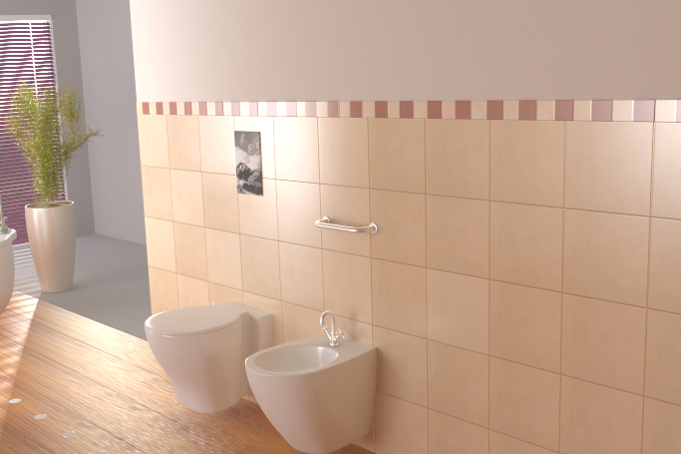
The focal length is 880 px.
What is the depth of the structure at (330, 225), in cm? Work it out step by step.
Edge pixels: (316, 221), (377, 229)
Physical size ≈ 23.9 cm
Size in the image = √((377 − 316)² + (229 − 221)²) = 62 px
Depth = focal length × physical size ÷ size in the image = 880 × 23.9 ÷ 62 = 339.2 cm
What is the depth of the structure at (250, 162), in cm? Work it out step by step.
Edge pixels: (247, 131), (250, 194)
Physical size ≈ 27.7 cm
Size in the image = √((250 − 247)² + (194 − 131)²) = 63 px
Depth = focal length × physical size ÷ size in the image = 880 × 27.7 ÷ 63 = 386.9 cm
